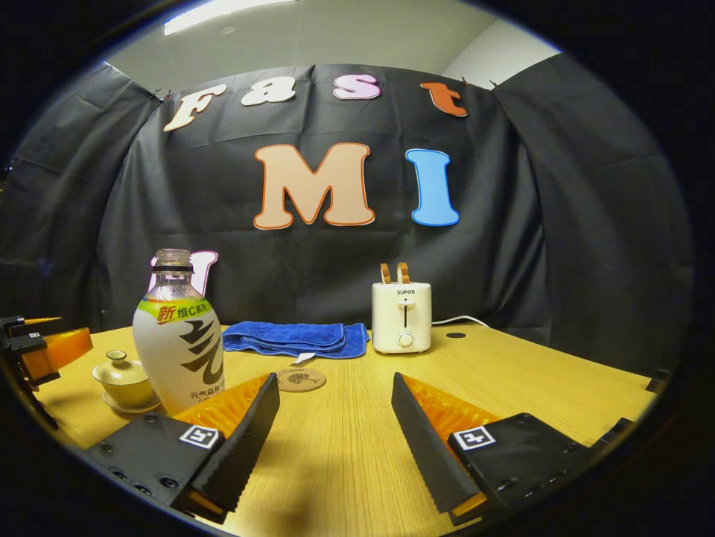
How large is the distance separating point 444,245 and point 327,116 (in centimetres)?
60.0

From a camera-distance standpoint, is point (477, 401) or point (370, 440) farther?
point (477, 401)

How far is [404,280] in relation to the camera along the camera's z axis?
0.505 meters

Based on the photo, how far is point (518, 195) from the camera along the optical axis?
0.594m

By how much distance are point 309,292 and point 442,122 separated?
0.767m

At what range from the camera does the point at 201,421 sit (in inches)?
2.68

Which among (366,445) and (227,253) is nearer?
(366,445)

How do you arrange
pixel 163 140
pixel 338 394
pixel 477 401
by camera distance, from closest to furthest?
pixel 477 401, pixel 338 394, pixel 163 140

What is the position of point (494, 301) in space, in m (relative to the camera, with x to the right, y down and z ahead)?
(0.403, 0.106, 0.612)

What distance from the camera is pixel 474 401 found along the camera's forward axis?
225 millimetres

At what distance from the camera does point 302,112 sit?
0.640m

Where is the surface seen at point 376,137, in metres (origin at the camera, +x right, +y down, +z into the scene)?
(0.066, -0.457, 0.636)

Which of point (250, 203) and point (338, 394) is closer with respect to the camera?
point (338, 394)

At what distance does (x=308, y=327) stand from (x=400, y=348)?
260 mm

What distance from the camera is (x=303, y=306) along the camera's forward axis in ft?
2.155

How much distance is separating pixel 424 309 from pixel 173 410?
1.338 ft

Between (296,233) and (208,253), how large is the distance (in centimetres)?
30.3

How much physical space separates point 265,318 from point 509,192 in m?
0.867

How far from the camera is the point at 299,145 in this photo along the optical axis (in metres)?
0.637

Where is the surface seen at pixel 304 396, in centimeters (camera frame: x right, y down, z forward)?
(-6.8, 19.3, 27.2)

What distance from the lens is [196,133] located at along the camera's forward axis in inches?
25.01

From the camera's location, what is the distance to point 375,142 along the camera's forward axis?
2.086ft

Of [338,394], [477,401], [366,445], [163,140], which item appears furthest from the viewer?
[163,140]
